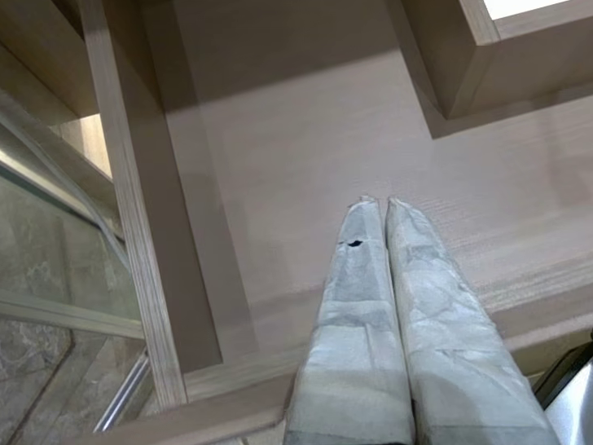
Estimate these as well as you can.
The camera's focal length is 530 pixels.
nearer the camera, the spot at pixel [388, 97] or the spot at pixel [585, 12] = spot at pixel [585, 12]
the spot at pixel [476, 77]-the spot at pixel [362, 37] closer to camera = spot at pixel [476, 77]
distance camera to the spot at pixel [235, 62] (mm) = 510
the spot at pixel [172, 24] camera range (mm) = 524
